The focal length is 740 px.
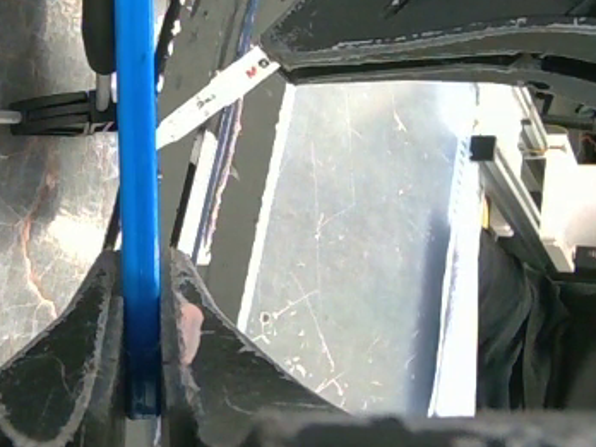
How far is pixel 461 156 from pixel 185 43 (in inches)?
19.05

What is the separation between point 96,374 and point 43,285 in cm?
23.0

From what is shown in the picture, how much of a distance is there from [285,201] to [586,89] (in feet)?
0.873

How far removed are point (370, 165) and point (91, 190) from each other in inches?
12.44

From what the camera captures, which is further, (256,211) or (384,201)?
(384,201)

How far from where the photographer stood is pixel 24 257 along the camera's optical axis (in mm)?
290

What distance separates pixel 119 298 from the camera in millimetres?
114

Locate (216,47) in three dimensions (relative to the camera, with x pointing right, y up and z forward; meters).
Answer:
(-0.046, 0.099, 0.408)

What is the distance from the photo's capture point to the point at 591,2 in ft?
0.674

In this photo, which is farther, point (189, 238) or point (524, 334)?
point (524, 334)

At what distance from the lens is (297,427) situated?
37 mm

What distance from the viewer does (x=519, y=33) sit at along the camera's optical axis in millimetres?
209

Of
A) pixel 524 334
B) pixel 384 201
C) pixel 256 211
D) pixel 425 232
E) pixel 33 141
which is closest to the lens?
pixel 33 141

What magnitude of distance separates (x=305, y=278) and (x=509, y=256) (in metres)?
0.650

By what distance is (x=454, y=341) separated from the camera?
2.553ft

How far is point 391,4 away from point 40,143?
15.6cm

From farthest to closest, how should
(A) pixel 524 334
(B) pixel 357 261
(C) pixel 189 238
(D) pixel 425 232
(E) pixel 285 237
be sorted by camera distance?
(A) pixel 524 334, (D) pixel 425 232, (B) pixel 357 261, (E) pixel 285 237, (C) pixel 189 238

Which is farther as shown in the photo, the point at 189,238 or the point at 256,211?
the point at 256,211

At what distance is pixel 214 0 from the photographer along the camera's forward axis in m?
0.406

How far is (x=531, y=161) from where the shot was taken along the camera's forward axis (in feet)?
3.417

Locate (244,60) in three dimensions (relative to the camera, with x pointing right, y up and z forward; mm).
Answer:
(-18, 52, 236)

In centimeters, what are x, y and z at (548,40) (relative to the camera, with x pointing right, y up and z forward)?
(6.5, 4.9, 21.0)

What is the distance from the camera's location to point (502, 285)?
3.577ft
